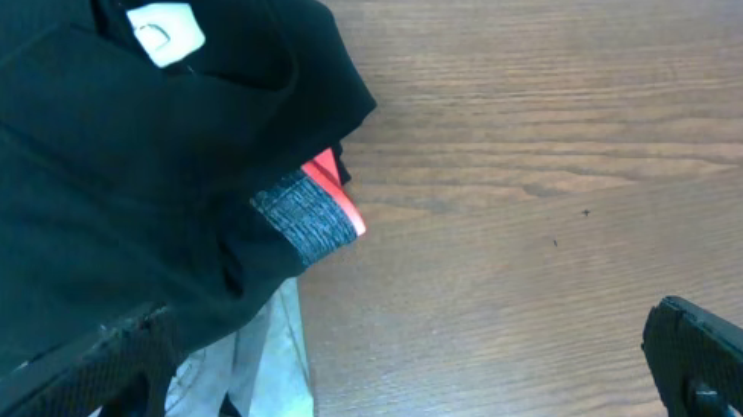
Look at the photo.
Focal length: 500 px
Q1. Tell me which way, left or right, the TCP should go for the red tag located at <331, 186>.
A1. left

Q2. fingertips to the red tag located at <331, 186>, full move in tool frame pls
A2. 0.050 meters to the left, 0.078 meters down, 0.186 meters forward

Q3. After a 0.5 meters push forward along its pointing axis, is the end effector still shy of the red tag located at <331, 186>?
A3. no

